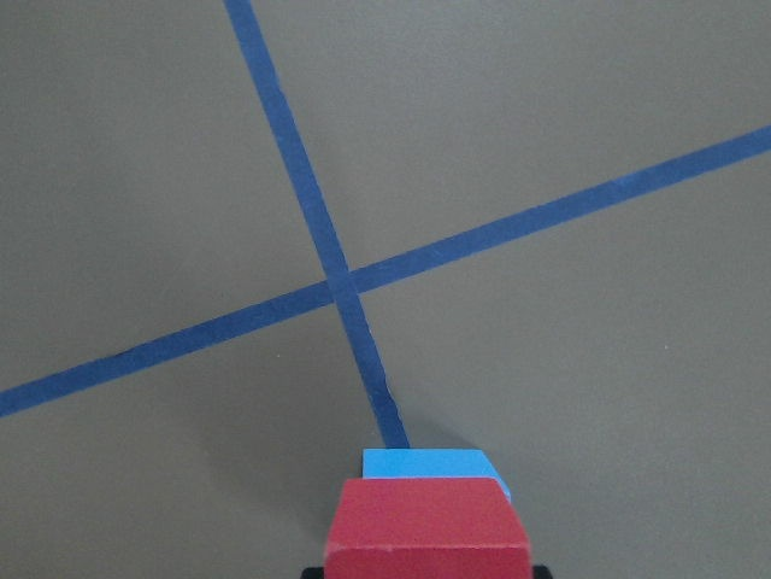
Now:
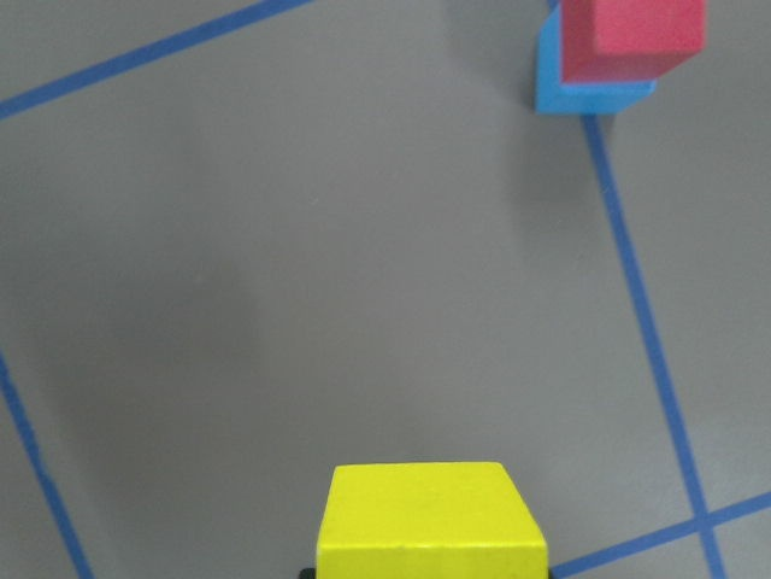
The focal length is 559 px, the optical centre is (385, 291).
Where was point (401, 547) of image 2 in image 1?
moved
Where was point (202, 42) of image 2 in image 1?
out of view
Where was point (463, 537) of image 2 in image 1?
moved
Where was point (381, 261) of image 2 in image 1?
out of view
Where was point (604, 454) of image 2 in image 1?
out of view
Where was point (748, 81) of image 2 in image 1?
[670, 517]
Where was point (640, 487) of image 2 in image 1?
out of view
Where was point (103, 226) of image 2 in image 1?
out of view
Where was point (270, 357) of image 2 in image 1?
out of view
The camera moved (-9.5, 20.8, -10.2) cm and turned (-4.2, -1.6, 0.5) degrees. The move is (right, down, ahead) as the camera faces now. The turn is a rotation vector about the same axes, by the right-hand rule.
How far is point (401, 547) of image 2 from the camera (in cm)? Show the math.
Match in image 1: it moved, so can't triangulate
Depth by eye ≈ 12.9 cm
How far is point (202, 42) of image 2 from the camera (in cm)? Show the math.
Match in image 1: out of view, so can't triangulate
Depth by eye ≈ 33.9 cm
